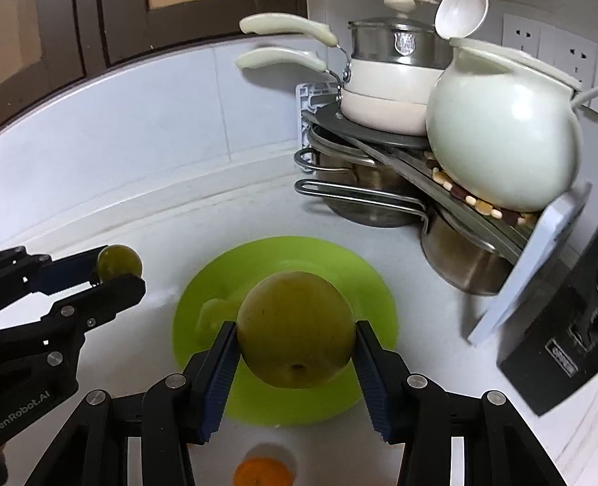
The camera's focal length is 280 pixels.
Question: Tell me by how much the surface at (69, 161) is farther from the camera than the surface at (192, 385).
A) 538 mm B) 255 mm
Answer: B

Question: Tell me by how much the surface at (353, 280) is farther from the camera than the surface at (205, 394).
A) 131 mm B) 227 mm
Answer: B

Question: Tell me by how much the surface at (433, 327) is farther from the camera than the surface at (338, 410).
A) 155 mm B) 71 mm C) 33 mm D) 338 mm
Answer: B

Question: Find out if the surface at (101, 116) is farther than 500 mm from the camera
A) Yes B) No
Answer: B

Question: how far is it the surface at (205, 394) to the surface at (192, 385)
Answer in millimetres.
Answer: 6 mm

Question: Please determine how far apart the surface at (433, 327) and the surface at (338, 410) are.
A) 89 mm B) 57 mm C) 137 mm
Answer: C

